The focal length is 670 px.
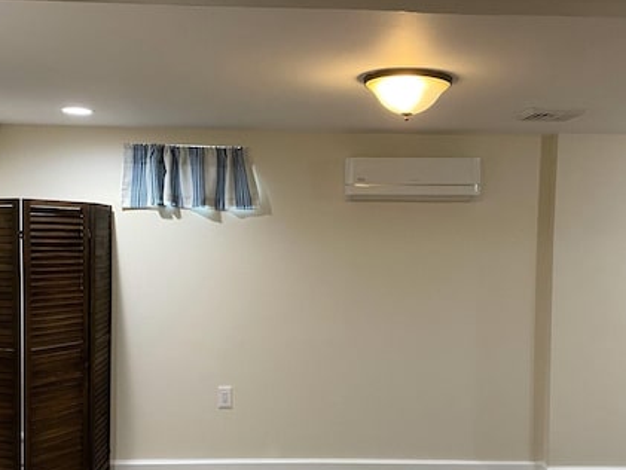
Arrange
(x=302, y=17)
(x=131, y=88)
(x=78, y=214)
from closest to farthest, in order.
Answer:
(x=302, y=17)
(x=131, y=88)
(x=78, y=214)

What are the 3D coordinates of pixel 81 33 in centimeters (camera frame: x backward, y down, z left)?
(-218, -64, 73)

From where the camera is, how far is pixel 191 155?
4.09 m

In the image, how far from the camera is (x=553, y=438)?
400 centimetres

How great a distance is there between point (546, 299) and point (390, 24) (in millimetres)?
2579

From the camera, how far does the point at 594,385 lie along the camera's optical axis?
4.01 m

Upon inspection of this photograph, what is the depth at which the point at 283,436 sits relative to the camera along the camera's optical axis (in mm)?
4154

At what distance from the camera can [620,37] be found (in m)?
2.13

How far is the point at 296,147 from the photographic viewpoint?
13.7ft

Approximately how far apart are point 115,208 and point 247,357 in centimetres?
122

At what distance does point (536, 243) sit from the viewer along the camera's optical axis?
164 inches

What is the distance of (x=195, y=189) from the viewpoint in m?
4.06

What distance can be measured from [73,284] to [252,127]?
1.36 metres

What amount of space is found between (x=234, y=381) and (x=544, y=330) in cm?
196

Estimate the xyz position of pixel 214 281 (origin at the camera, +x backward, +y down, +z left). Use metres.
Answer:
(-4.15, 0.29, 0.61)

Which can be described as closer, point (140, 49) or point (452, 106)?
point (140, 49)

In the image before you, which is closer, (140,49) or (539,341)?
(140,49)

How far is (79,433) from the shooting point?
357 centimetres

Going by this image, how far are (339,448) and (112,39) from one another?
2.89m

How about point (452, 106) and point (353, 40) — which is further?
point (452, 106)

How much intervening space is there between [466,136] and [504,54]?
1.83m

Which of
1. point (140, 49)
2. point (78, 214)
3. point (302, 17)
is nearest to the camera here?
point (302, 17)

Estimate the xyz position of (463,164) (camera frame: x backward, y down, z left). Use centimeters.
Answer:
(-407, -43, -92)
